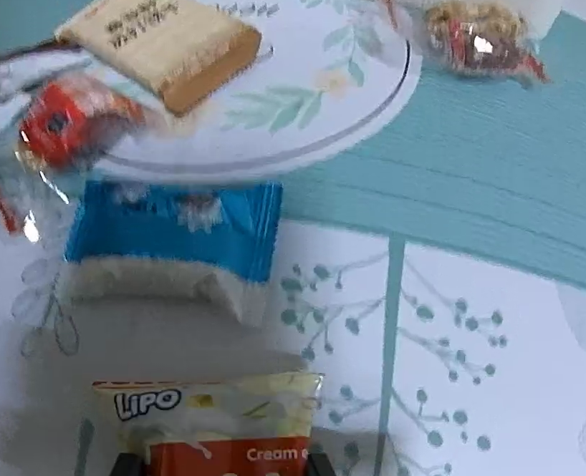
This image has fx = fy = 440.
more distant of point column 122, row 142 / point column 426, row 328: point column 122, row 142
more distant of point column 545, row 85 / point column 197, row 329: point column 545, row 85
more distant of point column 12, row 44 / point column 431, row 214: point column 12, row 44
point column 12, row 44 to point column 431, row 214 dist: 282 millimetres
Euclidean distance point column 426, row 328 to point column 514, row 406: 43 millimetres
